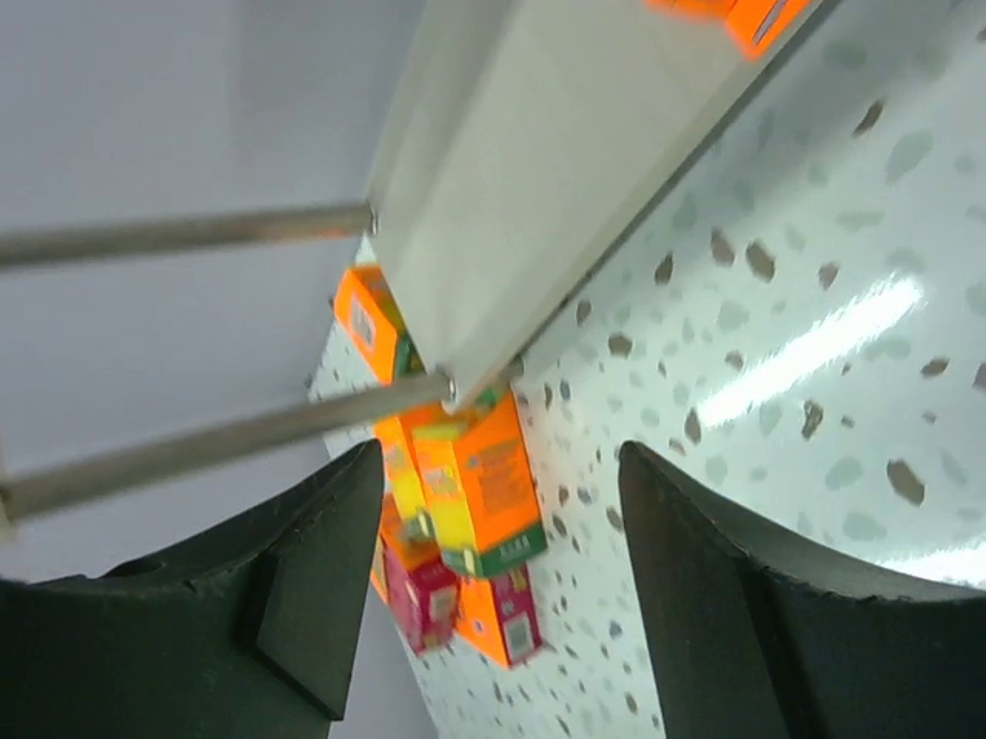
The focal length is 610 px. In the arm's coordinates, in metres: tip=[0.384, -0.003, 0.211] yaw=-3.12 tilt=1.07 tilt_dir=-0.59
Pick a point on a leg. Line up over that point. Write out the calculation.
Leg: pixel (216, 439)
Where the gripper would land: (894, 331)
Error right in the image ≈ -0.258 m
Error up in the image ≈ -0.091 m
Image right, in the arm's axes = (cos(yaw), sin(yaw)) = (cos(-3.12), sin(-3.12)) = (-1.000, -0.022)
Image up, in the arm's axes = (-sin(yaw), cos(yaw)) = (0.022, -1.000)
Move = error right * image right + error up * image up = -0.258 * (-1.000, -0.022) + (-0.091) * (0.022, -1.000) = (0.256, 0.097) m
New position = tip + move = (0.384, -0.003) + (0.256, 0.097) = (0.640, 0.094) m
Distance to move = sqrt(0.256^2 + 0.097^2) = 0.274 m
Lined up before moving (within 0.02 m)? 0.274 >= 0.02, so no
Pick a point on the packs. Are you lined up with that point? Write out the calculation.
Packs: pixel (490, 485)
Where the gripper would land: (894, 331)
Error right in the image ≈ -0.248 m
Error up in the image ≈ -0.179 m
Image right, in the arm's axes = (cos(yaw), sin(yaw)) = (cos(-3.12), sin(-3.12)) = (-1.000, -0.022)
Image up, in the arm's axes = (-sin(yaw), cos(yaw)) = (0.022, -1.000)
Move = error right * image right + error up * image up = -0.248 * (-1.000, -0.022) + (-0.179) * (0.022, -1.000) = (0.244, 0.184) m
New position = tip + move = (0.384, -0.003) + (0.244, 0.184) = (0.628, 0.181) m
Distance to move = sqrt(0.244^2 + 0.184^2) = 0.306 m
Lined up (within 0.02 m)? 0.306 >= 0.02, so no
